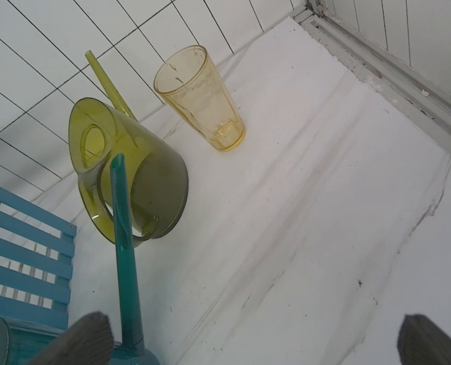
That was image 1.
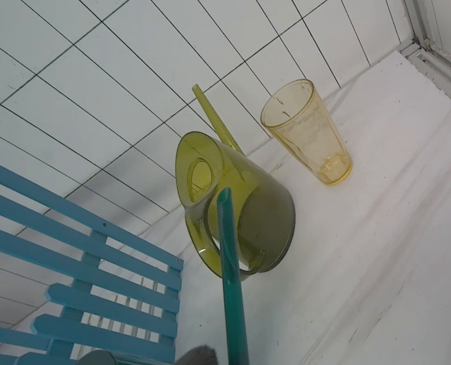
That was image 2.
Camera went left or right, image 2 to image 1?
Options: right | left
right
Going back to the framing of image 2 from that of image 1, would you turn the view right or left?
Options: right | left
left
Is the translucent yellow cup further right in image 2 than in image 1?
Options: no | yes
yes
